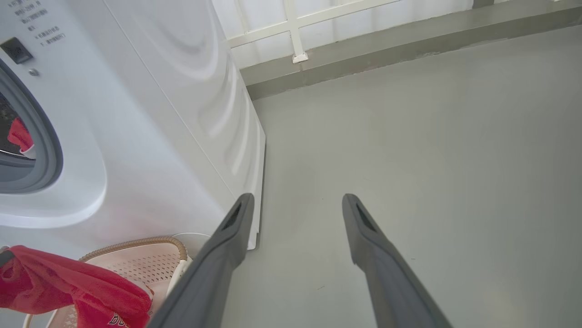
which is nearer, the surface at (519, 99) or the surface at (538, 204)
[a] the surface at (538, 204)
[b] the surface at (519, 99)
[a] the surface at (538, 204)
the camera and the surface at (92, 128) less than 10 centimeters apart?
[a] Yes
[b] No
[b] No
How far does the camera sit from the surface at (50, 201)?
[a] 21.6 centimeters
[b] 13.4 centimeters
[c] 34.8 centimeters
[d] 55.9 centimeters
[c] 34.8 centimeters
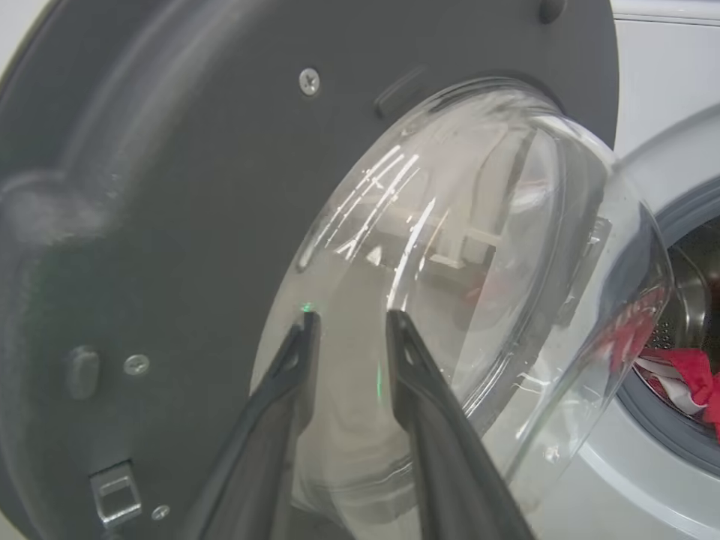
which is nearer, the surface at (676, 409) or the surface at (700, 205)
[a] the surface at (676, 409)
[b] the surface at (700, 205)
[b] the surface at (700, 205)
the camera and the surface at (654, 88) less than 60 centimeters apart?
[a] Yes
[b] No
[a] Yes
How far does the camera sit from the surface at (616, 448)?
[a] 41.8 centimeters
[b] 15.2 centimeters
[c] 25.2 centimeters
[a] 41.8 centimeters
